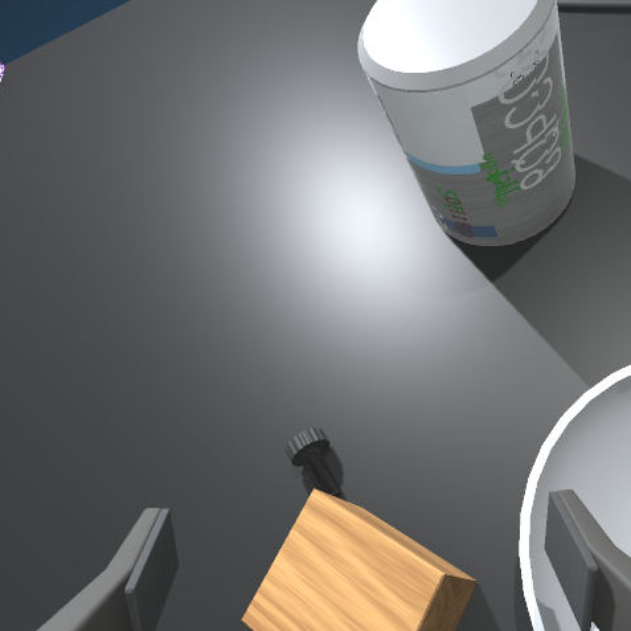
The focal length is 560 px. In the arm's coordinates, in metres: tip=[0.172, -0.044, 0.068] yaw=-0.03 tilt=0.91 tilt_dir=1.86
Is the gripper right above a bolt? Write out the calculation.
Bolt: pixel (312, 455)
Spot straight below the gripper: (460, 560)
Gap right in the picture ≈ -0.057 m
Gap up in the picture ≈ 0.045 m
Picture right, in the arm's axes = (cos(yaw), sin(yaw)) = (cos(-0.03), sin(-0.03)) = (1.000, -0.030)
Picture up, in the arm's axes = (-sin(yaw), cos(yaw)) = (0.030, 1.000)
Move = gap right · picture right + gap up · picture up = -0.057 · (1.000, -0.030) + 0.045 · (0.030, 1.000) = (-0.056, 0.047) m
Target = tip + move = (0.172, -0.044) + (-0.056, 0.047) = (0.116, 0.003) m
Distance to move = √((-0.056)² + 0.047²) = 0.073 m
Lined up (within 0.02 m)? 0.073 ≥ 0.02, so no
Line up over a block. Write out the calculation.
Block: pixel (356, 590)
Spot straight below the gripper: (460, 560)
Gap right in the picture ≈ -0.024 m
Gap up in the picture ≈ -0.010 m
Picture right, in the arm's axes = (cos(yaw), sin(yaw)) = (cos(-0.03), sin(-0.03)) = (1.000, -0.030)
Picture up, in the arm's axes = (-sin(yaw), cos(yaw)) = (0.030, 1.000)
Move = gap right · picture right + gap up · picture up = -0.024 · (1.000, -0.030) + (-0.010) · (0.030, 1.000) = (-0.024, -0.009) m
Target = tip + move = (0.172, -0.044) + (-0.024, -0.009) = (0.148, -0.053) m
Distance to move = √((-0.024)² + (-0.009)²) = 0.026 m
Lined up before the move (within 0.02 m)? 0.026 ≥ 0.02, so no
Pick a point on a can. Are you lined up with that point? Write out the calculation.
Can: pixel (476, 90)
Spot straight below the gripper: (460, 560)
Gap right in the picture ≈ 0.047 m
Gap up in the picture ≈ 0.135 m
Picture right, in the arm's axes = (cos(yaw), sin(yaw)) = (cos(-0.03), sin(-0.03)) = (1.000, -0.030)
Picture up, in the arm's axes = (-sin(yaw), cos(yaw)) = (0.030, 1.000)
Move = gap right · picture right + gap up · picture up = 0.047 · (1.000, -0.030) + 0.135 · (0.030, 1.000) = (0.051, 0.134) m
Target = tip + move = (0.172, -0.044) + (0.051, 0.134) = (0.223, 0.090) m
Distance to move = √(0.051² + 0.134²) = 0.143 m
Lined up (within 0.02 m)? 0.143 ≥ 0.02, so no
